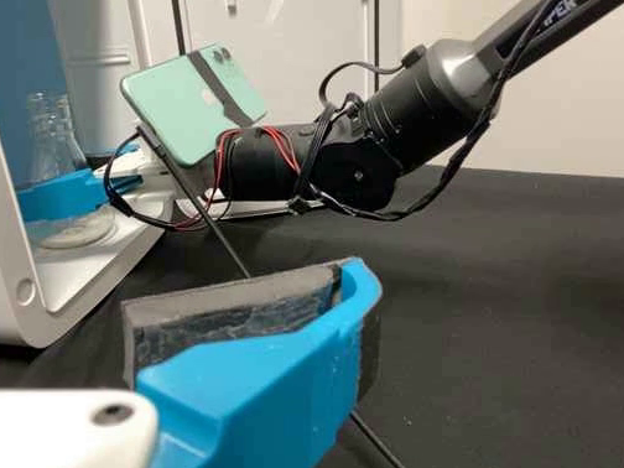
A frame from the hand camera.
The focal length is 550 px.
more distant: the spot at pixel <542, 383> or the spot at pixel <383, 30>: The spot at pixel <383, 30>.
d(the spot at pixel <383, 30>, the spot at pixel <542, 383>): 0.394 meters.
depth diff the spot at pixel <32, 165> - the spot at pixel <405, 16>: -0.202 meters.
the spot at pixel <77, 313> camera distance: 0.435 meters.
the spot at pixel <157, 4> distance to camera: 0.525 meters.
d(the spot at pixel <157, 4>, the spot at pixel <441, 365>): 0.415 meters.
